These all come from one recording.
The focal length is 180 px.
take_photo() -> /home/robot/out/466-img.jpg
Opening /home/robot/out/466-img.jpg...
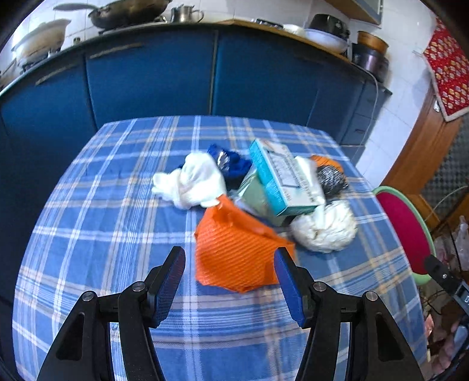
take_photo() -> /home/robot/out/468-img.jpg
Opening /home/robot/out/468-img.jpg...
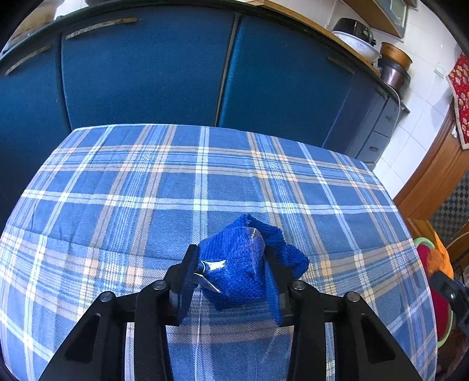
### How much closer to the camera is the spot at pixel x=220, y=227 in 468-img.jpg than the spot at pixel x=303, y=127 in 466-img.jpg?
270 millimetres

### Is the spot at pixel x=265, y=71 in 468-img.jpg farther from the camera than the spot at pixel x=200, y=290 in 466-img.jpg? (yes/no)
yes

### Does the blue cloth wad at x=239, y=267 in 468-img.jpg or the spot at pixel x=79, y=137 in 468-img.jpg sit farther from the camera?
the spot at pixel x=79, y=137 in 468-img.jpg

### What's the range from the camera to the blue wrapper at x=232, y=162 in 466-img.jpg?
227 millimetres

